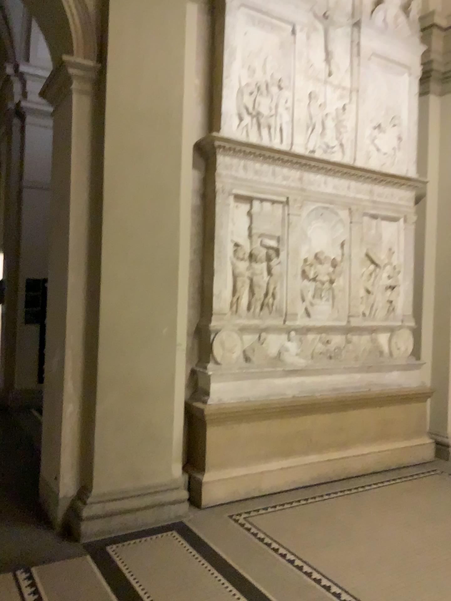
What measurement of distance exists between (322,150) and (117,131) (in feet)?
6.69

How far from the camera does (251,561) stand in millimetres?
3035

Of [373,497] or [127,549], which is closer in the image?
[127,549]

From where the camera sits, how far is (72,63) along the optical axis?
3.51 m

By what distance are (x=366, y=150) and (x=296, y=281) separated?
1.57 metres

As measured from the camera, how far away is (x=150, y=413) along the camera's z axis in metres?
3.61

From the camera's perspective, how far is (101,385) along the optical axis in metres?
3.44

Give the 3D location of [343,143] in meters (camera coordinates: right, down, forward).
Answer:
(1.13, -1.45, 4.81)

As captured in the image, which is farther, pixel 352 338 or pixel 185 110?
pixel 352 338

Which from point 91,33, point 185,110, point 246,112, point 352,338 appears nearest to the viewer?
point 91,33

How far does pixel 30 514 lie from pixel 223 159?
307 centimetres

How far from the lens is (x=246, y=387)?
414 cm

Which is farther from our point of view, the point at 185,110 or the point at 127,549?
the point at 185,110

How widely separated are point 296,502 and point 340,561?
0.91m

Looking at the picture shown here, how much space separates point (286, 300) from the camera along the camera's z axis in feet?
14.8

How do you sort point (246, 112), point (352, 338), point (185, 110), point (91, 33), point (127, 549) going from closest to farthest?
1. point (127, 549)
2. point (91, 33)
3. point (185, 110)
4. point (246, 112)
5. point (352, 338)

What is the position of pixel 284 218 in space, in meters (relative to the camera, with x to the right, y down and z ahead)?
(0.54, -0.68, 4.50)

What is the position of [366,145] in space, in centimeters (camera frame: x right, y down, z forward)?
(141, -147, 498)

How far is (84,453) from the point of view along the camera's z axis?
349 cm

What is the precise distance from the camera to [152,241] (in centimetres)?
362

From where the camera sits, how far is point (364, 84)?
4.99 m

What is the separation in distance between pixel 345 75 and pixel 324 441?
3.48 m

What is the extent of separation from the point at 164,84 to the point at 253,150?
3.16ft
